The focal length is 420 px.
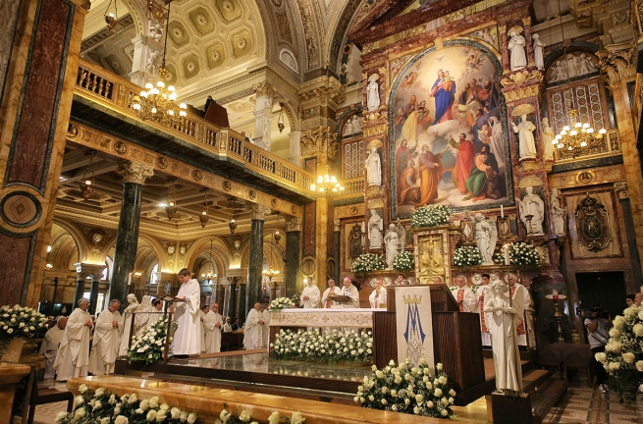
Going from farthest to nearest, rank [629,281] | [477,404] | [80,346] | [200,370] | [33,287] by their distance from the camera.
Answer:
[629,281] → [80,346] → [33,287] → [200,370] → [477,404]

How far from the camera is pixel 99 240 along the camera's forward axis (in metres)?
20.6

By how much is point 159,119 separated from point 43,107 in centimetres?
291

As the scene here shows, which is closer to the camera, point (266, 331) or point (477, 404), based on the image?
point (477, 404)

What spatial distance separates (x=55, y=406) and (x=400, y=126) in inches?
485

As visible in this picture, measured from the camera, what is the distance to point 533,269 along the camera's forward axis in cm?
1076

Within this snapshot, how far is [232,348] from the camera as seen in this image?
48.6 feet

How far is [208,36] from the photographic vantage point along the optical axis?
1720 centimetres

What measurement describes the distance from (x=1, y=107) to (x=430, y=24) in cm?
1304

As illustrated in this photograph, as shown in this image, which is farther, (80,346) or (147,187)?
(147,187)

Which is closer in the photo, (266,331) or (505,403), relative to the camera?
(505,403)

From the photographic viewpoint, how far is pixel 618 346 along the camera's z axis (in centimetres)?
289

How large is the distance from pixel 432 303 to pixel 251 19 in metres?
14.8

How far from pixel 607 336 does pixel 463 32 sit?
33.8 feet

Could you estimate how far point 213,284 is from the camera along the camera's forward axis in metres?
23.2

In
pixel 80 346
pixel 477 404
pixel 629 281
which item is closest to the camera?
pixel 477 404

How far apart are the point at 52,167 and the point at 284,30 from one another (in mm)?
11913

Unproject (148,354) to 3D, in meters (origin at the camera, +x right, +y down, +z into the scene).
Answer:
(-2.65, 2.19, 6.41)

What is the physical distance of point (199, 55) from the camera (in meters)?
17.9

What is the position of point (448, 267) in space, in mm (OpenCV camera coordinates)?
(3469, 1519, 11422)

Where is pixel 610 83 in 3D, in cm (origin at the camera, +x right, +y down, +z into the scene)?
(821, -365, 1187)

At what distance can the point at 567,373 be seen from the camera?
9.34 metres

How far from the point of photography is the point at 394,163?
14.5 metres
